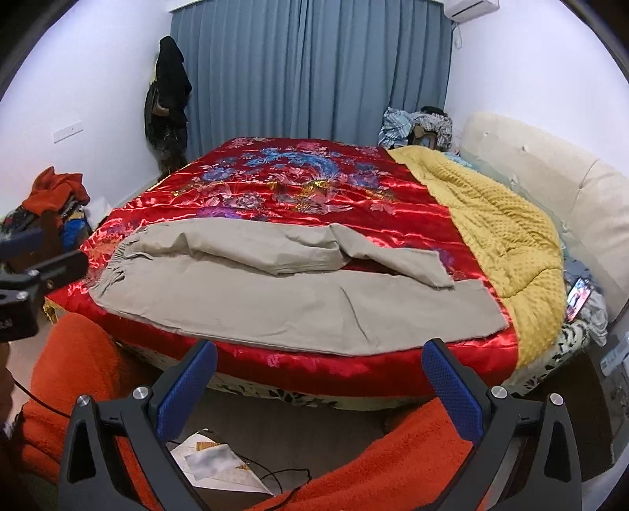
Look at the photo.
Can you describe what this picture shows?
A bedroom seen from a robot's viewpoint, with grippers in the foreground and a pair of beige trousers spread out on a bed with a red floral cover.

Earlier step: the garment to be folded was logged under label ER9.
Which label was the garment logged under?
The garment was logged under label ER9.

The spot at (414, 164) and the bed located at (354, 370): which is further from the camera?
the spot at (414, 164)

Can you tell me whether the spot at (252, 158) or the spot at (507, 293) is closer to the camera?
the spot at (507, 293)

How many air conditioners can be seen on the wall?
Just one

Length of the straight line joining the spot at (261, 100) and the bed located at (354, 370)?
about 2.7 m

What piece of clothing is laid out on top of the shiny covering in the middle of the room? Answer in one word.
Trousers

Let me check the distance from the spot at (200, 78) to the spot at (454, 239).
about 3.0 m

